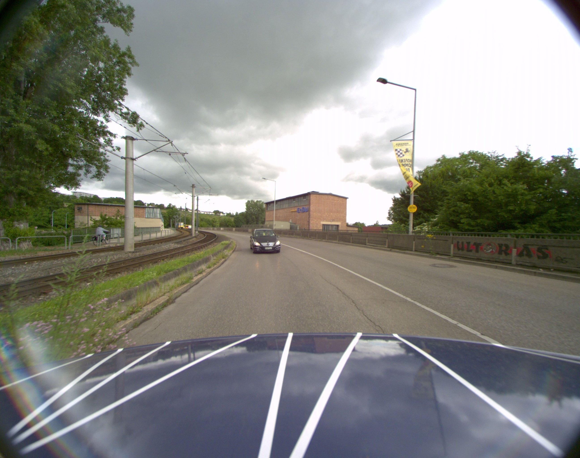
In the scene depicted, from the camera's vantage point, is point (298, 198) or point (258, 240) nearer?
point (258, 240)

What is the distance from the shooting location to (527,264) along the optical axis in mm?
6389

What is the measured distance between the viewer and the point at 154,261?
10.3 metres

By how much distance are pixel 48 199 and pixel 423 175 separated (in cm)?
3365

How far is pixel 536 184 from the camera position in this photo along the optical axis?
11.9 meters

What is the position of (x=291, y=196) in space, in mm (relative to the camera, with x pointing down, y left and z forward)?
(-9840, -74, 58073)

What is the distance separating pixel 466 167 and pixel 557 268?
24.7m

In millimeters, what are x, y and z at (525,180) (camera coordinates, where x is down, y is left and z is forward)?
(-3271, -15010, 13043)

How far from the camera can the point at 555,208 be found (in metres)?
11.0

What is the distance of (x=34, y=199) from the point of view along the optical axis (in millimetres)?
13136

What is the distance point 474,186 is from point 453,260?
969cm

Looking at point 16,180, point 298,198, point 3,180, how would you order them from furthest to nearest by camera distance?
point 298,198 > point 16,180 > point 3,180

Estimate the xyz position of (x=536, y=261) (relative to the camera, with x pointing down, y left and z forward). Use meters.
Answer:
(0.90, -7.46, 6.18)

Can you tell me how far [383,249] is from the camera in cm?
1298

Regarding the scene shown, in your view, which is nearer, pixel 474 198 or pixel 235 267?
pixel 235 267

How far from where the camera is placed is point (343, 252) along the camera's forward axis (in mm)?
13252

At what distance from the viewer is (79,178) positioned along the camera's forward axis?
1465cm

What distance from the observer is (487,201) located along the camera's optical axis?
12452 millimetres

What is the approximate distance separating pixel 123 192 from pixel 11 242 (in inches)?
323

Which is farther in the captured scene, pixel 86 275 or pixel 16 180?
pixel 16 180

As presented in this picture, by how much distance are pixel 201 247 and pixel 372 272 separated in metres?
12.4

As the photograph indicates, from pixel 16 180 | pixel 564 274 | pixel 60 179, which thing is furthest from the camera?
pixel 60 179

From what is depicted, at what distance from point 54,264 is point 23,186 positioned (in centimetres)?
905
